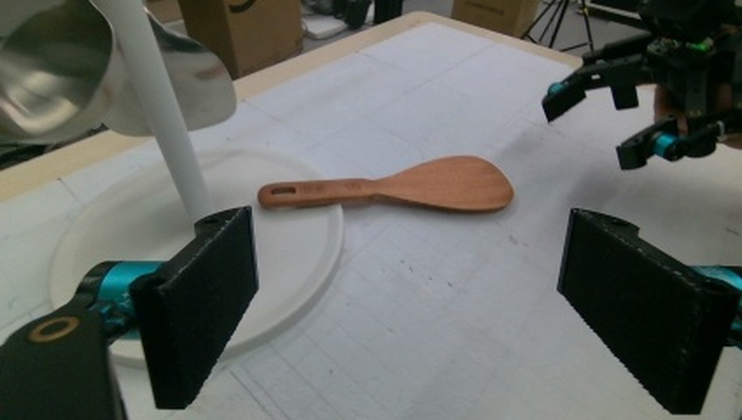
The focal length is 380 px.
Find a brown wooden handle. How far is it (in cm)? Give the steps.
Pixel: (338, 191)
Endpoints: (258, 196), (371, 190)
Size in the image = √((371 - 258)² + (196 - 190)²) = 113 px
Actual size ≈ 9.2 cm
Depth = focal length × actual size / size in the image = 380 × 9.2 / 113 = 30.9 cm
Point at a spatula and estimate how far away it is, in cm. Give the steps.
Pixel: (457, 182)
Endpoints: (277, 183), (508, 183)
Size in the image = 508 - 277 = 231 px
Actual size ≈ 20.6 cm
Depth = focal length × actual size / size in the image = 380 × 20.6 / 231 = 33.9 cm
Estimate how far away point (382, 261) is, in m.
0.287
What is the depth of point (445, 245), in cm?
30.0
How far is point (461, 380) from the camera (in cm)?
22.6
